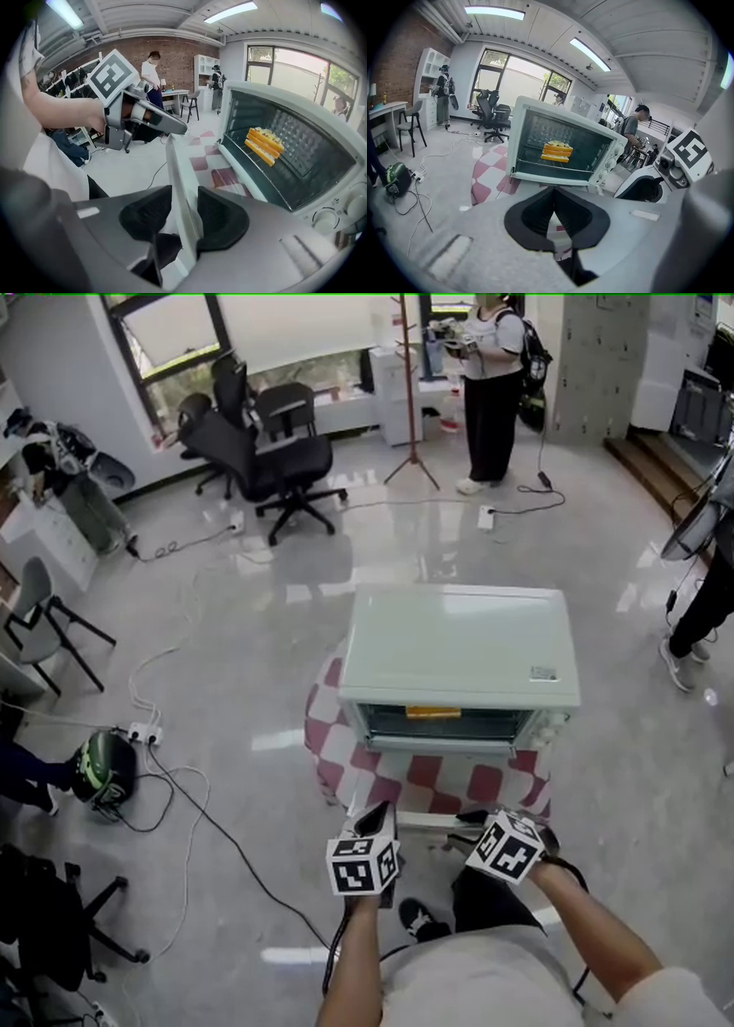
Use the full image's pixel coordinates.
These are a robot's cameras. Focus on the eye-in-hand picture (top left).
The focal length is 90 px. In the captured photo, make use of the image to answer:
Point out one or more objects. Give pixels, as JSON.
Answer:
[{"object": "wire rack", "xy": [286, 165]}]

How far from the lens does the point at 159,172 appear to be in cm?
109.0

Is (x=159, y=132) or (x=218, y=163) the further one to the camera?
(x=218, y=163)

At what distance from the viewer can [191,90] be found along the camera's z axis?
2836 millimetres

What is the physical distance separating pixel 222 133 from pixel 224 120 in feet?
0.169

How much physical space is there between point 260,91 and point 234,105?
0.120 meters

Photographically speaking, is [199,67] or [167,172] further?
[199,67]

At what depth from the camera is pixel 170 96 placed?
2.550 m

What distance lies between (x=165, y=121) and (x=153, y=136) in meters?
0.061

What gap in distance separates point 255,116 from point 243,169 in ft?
0.761

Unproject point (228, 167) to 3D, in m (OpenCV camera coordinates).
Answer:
(0.159, 0.088, 0.291)

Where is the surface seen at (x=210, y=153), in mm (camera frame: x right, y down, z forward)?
(103, 41, 355)

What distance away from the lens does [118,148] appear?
0.137 metres

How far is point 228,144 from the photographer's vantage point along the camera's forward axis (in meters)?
0.299

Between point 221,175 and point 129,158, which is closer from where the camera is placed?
point 221,175

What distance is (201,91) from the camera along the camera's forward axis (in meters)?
2.549

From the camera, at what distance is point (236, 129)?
0.314 metres

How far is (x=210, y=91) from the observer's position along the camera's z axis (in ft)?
8.482
